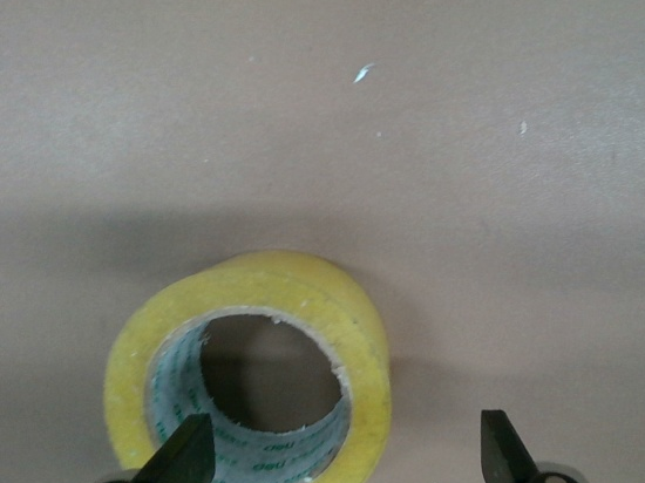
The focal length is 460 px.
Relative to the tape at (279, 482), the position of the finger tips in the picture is higher.
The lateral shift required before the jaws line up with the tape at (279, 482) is 0.030 m to the left.
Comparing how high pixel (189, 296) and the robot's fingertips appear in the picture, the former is higher.
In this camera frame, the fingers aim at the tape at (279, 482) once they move down.
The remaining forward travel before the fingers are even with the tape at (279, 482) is 0.018 m.
